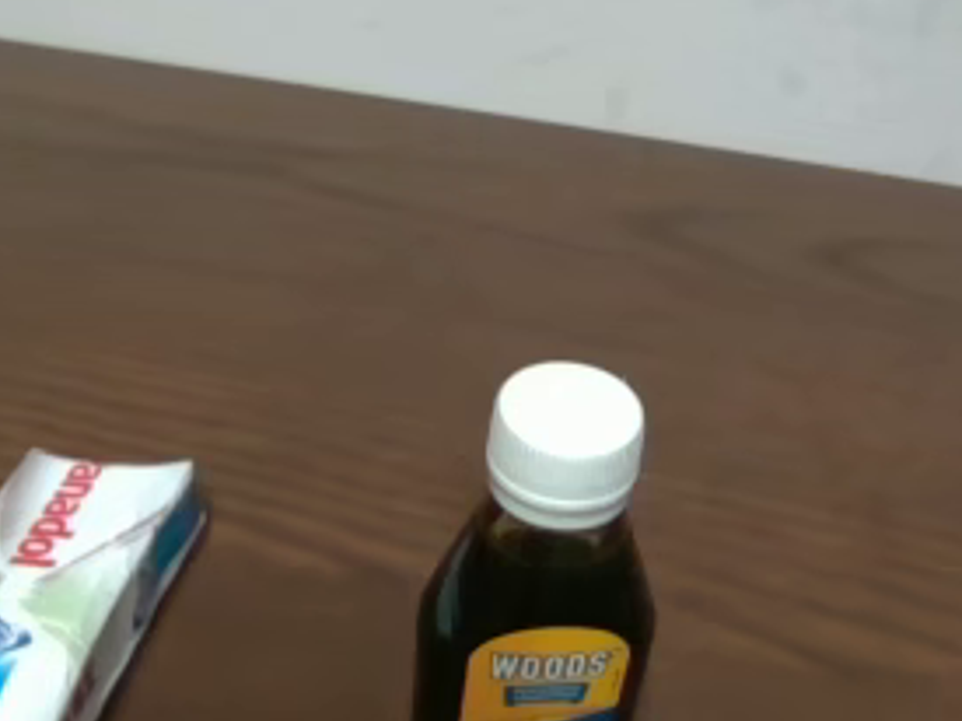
<question>If the hand sits mid-frame, which side of it, left or right, has less room to spare because of the white toothpaste box at pixel (47, 593)?</question>
<answer>Left.</answer>
<question>If the hand sits mid-frame, which side of it, right or left, has less room to spare because of the white toothpaste box at pixel (47, 593)?</question>
<answer>Left.</answer>
